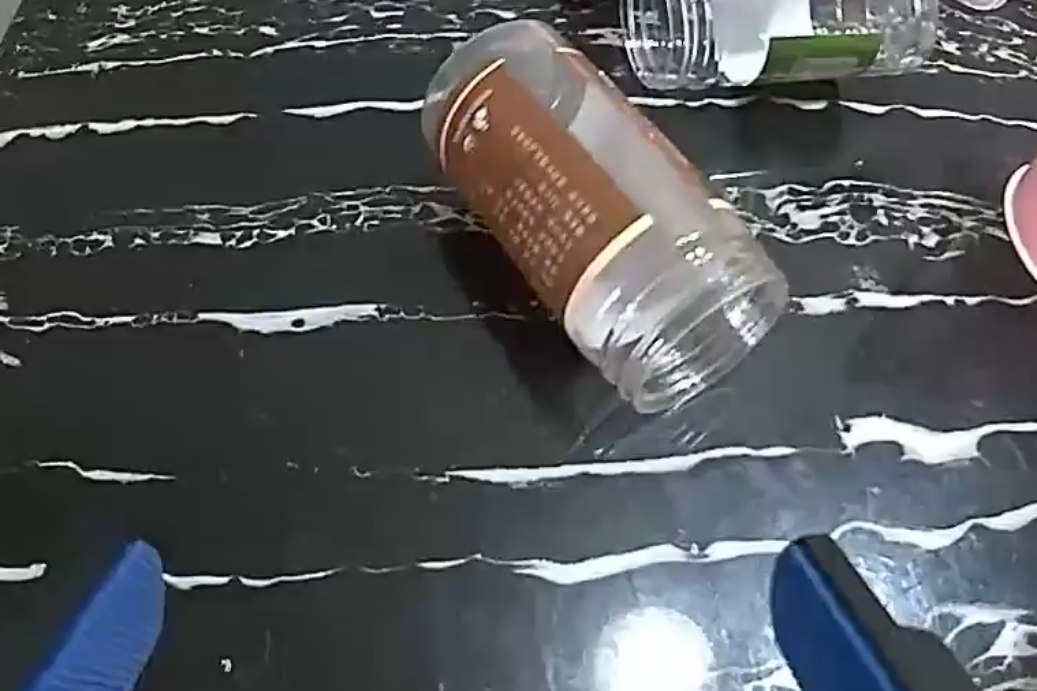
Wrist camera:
width across the brown label located at [518, 163] = 3.6 centimetres
distance camera to the brown label located at [518, 163] = 23.3 centimetres
